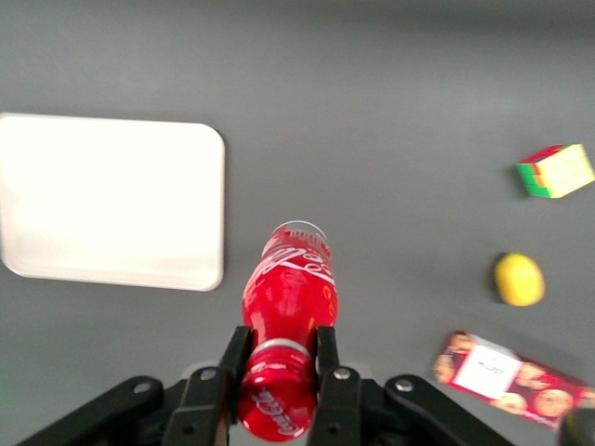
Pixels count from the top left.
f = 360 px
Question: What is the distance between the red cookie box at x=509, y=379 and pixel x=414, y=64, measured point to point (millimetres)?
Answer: 510

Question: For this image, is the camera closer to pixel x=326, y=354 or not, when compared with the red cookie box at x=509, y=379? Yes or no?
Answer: yes

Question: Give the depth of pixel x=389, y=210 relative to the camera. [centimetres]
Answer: 56.3

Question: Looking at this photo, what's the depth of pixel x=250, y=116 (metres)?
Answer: 0.549

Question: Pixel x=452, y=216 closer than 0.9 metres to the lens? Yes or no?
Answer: yes

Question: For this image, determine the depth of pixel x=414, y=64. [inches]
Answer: 20.7

